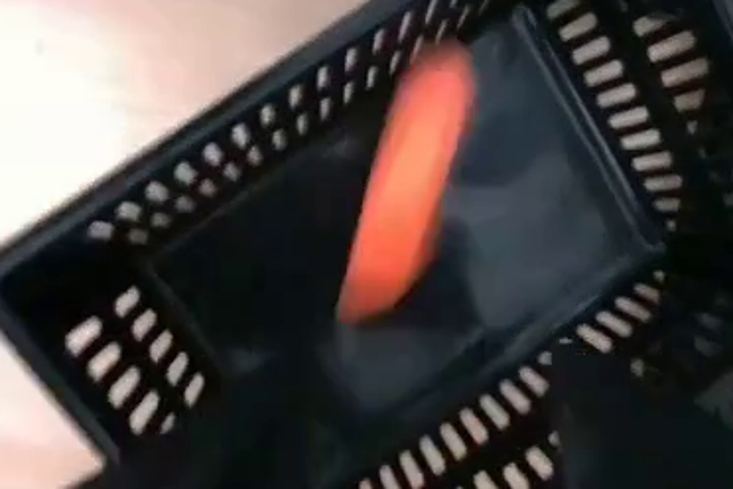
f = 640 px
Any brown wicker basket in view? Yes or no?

No.

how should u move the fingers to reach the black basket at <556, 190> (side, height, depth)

3.9 cm right, 1.4 cm up and 7.9 cm forward to get there.

